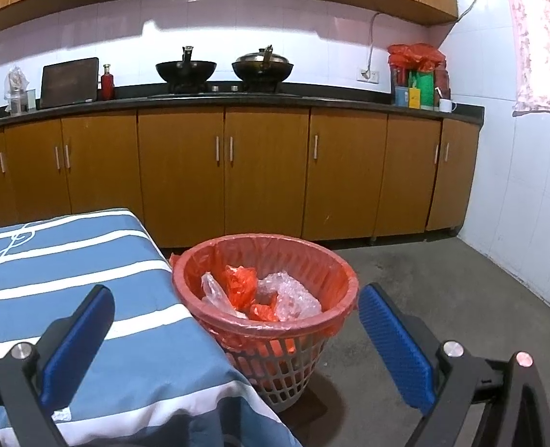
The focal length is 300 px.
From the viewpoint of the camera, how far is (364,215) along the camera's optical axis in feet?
4.937

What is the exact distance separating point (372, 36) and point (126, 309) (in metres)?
2.098

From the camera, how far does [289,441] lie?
32.5cm

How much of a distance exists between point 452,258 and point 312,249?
53.09 inches

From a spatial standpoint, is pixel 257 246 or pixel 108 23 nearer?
pixel 257 246

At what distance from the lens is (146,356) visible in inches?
10.79

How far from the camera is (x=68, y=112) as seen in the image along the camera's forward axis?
3.334 ft

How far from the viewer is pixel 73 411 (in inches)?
7.36

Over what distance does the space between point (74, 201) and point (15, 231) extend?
0.796 metres

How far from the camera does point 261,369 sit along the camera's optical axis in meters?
0.385

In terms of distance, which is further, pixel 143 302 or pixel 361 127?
pixel 361 127

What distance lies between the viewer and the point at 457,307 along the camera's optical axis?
1.089 metres

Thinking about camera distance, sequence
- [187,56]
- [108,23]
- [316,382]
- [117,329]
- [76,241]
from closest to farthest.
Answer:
[117,329], [76,241], [316,382], [187,56], [108,23]

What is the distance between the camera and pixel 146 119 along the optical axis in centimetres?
112.1

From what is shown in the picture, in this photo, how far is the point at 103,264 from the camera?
423 millimetres

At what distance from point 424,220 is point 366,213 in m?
0.422

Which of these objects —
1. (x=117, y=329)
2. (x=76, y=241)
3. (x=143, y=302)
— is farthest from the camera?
(x=76, y=241)

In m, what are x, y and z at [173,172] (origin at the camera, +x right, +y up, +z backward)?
(-0.441, 0.222, -1.233)

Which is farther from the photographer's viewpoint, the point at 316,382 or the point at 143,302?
the point at 316,382

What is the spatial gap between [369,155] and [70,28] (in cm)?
196.3

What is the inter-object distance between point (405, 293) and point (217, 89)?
1269mm

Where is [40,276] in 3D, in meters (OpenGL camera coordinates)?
(-0.371, -0.093, -0.364)

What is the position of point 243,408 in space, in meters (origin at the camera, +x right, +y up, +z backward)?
(-0.030, -0.220, -0.303)
